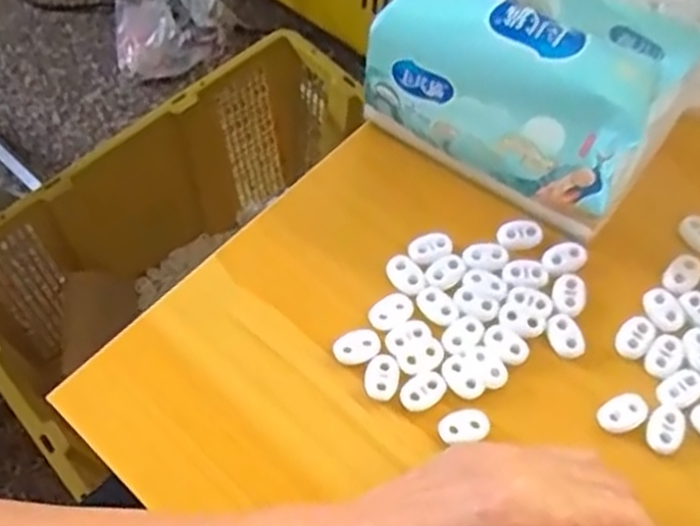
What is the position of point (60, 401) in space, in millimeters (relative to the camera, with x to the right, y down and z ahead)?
(-141, 68, 364)

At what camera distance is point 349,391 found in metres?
0.370

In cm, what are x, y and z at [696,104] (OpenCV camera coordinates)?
(18.8, -8.5, 45.4)

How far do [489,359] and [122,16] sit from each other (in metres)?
0.985

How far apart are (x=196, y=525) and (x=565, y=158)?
242 mm

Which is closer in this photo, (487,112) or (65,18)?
(487,112)

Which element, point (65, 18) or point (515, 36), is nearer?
point (515, 36)

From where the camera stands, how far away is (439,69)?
15.39 inches

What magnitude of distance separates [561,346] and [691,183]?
0.120m

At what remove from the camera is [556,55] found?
37.0cm

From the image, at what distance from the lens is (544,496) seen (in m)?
0.285

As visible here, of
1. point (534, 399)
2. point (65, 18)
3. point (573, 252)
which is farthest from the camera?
point (65, 18)

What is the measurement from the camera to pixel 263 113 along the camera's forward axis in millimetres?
923

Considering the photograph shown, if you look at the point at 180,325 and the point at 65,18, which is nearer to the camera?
the point at 180,325

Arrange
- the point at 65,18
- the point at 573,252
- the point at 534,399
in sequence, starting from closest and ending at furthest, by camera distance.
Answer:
1. the point at 534,399
2. the point at 573,252
3. the point at 65,18

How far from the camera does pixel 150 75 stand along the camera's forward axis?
1.120 meters

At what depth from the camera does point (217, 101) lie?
34.45 inches

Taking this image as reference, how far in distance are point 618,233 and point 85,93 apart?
920mm

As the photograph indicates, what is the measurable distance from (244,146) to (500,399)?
641mm

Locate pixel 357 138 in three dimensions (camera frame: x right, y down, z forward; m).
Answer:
(0.003, -0.070, 0.451)

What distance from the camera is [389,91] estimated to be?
1.367 feet

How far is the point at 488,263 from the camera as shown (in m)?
0.403

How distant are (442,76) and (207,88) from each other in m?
0.491
